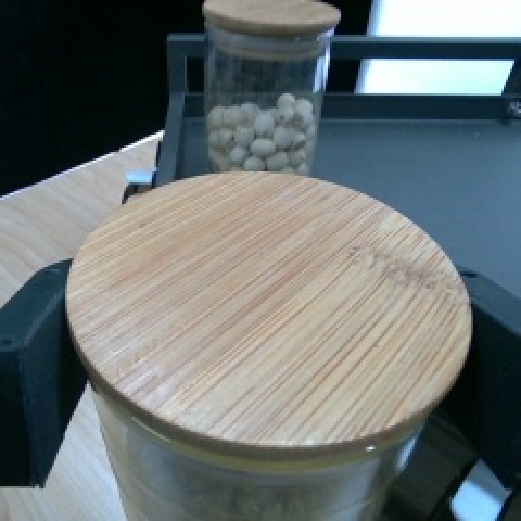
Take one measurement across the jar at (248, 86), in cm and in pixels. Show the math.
Physical size ≈ 5.5 cm
Edges: (205, 86), (324, 86)
Apparent size = 324 - 205 = 119 px
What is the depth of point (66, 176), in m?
0.461
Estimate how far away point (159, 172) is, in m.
0.214
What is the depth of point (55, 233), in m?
0.389
